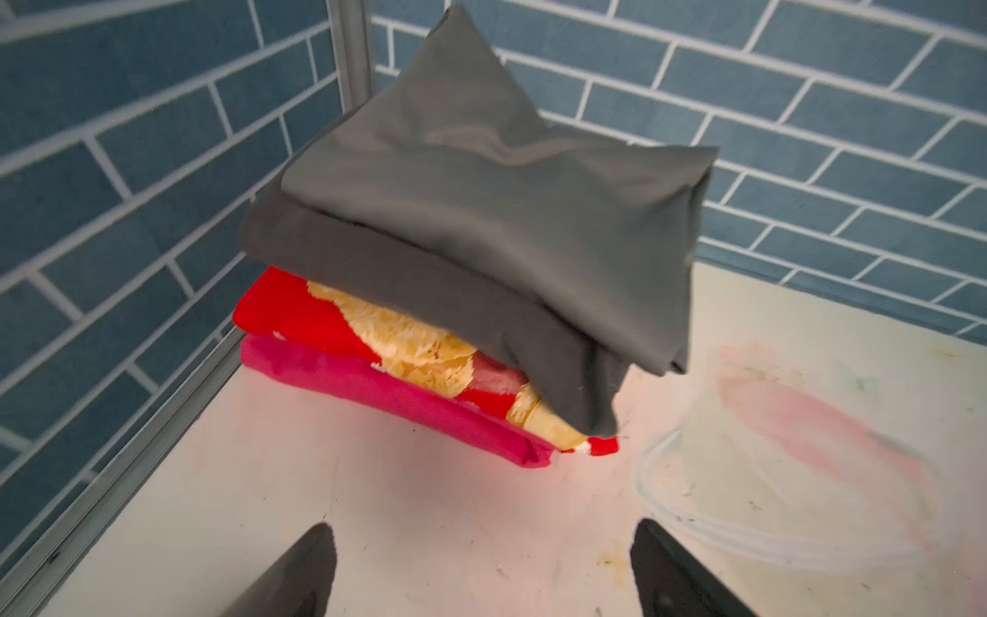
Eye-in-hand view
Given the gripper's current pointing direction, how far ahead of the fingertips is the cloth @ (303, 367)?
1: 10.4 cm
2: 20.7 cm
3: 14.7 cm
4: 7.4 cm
3
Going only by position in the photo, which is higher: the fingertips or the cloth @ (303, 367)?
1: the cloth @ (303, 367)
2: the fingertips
1
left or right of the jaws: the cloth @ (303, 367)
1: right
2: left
2
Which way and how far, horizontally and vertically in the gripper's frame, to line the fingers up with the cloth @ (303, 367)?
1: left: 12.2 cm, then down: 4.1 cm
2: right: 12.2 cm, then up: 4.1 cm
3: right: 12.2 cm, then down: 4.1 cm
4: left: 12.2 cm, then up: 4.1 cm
1
